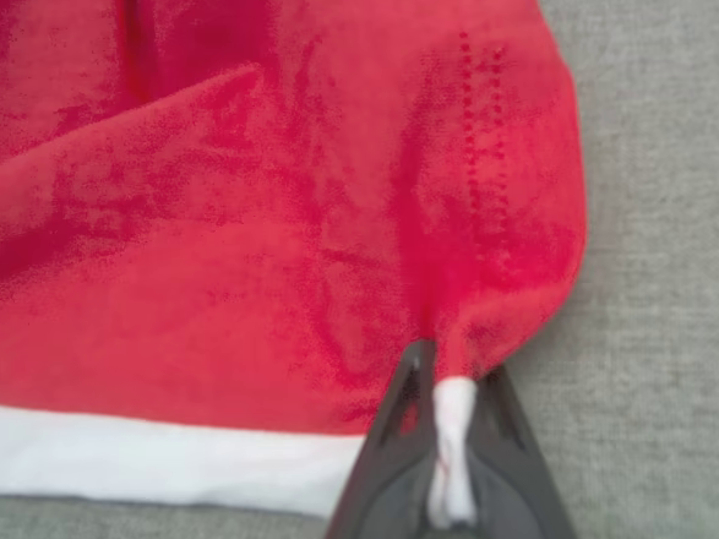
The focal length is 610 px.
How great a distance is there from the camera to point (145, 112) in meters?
0.136

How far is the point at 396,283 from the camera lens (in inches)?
3.93

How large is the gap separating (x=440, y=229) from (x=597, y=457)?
0.140 feet

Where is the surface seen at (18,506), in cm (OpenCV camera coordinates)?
(-6.0, 4.2, 11.3)

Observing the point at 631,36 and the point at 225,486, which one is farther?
the point at 631,36

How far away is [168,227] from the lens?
13.2cm

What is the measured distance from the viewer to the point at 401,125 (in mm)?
100

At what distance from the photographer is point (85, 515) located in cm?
10.6

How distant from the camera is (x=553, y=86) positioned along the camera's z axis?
99 mm

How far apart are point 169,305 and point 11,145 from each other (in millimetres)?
59

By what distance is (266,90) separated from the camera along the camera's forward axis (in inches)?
5.29

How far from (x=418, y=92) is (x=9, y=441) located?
0.099 metres

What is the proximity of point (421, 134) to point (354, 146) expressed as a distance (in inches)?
0.46

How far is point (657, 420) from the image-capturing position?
8.0 centimetres

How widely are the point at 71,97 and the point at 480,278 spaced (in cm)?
10.5

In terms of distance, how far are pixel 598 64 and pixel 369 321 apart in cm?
7.8

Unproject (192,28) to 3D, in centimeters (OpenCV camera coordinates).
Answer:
(-3.5, -5.1, 13.9)

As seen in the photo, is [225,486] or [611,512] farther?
[225,486]

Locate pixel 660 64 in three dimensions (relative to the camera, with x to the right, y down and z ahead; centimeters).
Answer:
(6.3, -4.3, 12.1)

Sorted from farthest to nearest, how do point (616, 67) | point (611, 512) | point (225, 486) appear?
point (616, 67) → point (225, 486) → point (611, 512)

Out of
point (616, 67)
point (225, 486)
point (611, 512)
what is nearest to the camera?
point (611, 512)

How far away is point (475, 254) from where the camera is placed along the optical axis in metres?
0.094

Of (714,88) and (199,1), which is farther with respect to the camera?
(199,1)
